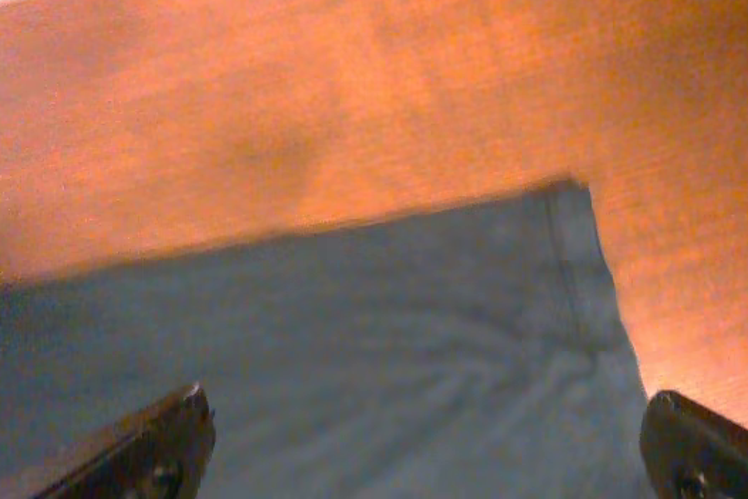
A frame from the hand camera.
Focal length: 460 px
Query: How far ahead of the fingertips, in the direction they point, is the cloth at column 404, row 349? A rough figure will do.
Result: 14 cm
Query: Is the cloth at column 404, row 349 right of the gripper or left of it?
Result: left
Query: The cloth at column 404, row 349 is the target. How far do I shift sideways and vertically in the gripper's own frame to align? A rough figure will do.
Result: left: 1 cm; down: 9 cm
